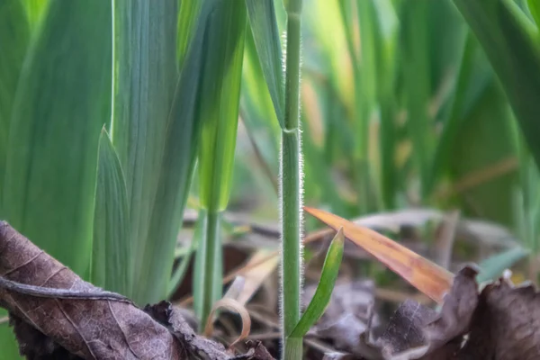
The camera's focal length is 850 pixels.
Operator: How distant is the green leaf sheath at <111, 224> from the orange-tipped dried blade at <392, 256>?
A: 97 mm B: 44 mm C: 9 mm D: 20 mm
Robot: A: 97 mm
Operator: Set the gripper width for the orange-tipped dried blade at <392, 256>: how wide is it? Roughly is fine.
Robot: 8 mm
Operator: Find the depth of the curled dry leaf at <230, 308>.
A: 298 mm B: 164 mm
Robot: A: 298 mm
